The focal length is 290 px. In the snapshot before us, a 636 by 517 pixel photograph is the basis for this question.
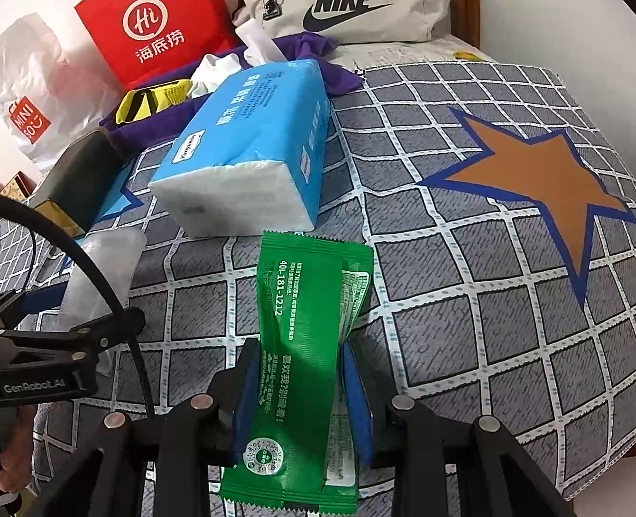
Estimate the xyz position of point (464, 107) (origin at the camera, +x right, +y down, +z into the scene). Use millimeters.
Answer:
(141, -146, 228)

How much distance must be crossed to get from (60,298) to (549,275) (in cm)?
34.8

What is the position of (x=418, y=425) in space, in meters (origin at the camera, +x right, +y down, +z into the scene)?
(0.028, 0.045, 0.067)

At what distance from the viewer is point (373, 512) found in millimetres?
85

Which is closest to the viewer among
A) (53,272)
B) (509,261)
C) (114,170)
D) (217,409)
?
(217,409)

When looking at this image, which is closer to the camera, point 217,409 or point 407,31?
point 217,409

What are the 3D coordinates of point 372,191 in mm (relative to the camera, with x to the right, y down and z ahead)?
(34, -42, 177)

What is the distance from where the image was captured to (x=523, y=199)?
0.498 ft

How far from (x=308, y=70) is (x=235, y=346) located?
0.201 meters

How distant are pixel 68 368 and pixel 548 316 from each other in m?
0.235

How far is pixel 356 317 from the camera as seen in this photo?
12.6cm

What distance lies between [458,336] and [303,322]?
0.226 feet

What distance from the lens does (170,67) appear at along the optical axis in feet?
1.289

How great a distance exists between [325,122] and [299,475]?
0.742ft

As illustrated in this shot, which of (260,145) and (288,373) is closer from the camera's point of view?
(288,373)

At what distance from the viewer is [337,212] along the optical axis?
174mm

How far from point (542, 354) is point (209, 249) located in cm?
20.4

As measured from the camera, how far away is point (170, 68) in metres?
0.394

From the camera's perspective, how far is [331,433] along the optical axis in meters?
0.101

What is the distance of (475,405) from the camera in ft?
0.336

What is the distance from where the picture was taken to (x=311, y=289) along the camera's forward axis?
0.421 ft

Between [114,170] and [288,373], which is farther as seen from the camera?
[114,170]

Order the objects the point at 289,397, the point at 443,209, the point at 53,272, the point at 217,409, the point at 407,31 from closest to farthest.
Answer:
the point at 217,409, the point at 289,397, the point at 443,209, the point at 53,272, the point at 407,31
